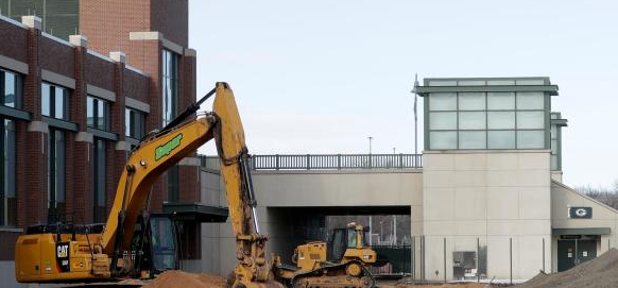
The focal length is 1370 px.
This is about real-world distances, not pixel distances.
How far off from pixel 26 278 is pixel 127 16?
2567 cm

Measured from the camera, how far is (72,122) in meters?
52.5

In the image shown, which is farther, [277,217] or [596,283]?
[277,217]

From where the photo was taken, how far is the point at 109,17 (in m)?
58.5

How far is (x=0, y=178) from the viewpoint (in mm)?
47271

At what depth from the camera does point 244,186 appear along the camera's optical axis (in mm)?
28365

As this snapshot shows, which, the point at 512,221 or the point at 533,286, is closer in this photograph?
the point at 533,286

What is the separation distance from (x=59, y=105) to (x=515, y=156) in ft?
81.6

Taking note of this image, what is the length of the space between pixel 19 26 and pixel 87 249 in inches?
664

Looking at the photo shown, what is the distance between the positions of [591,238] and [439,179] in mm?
8982

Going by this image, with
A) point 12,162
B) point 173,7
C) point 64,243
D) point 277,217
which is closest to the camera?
point 64,243

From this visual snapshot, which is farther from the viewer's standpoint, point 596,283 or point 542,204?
point 542,204

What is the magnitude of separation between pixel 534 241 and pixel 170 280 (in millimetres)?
38056

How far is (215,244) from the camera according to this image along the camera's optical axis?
67.8 metres

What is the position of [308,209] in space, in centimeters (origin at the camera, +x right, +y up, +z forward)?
(-2, -355, 7400)

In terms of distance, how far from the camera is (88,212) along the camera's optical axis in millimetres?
53407

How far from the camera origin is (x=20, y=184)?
159 ft

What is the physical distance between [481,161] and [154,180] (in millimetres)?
37369

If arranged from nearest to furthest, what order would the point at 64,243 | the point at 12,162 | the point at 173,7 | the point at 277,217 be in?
the point at 64,243 → the point at 12,162 → the point at 173,7 → the point at 277,217

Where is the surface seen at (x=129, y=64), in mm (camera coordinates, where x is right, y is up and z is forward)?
(-7593, 3370, 58818)

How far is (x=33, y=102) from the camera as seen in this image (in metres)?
48.7

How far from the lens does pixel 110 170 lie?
5618cm

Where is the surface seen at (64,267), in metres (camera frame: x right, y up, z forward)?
(-5.89, -2.98, 33.59)
